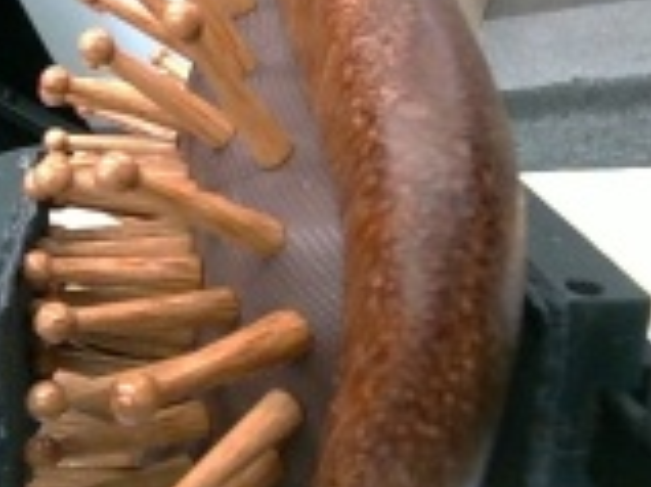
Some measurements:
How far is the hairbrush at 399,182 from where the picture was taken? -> About 6.9 cm
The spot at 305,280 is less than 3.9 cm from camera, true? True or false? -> False
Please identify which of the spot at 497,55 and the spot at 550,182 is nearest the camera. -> The spot at 550,182
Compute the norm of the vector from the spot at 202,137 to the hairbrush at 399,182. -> About 3.4 cm
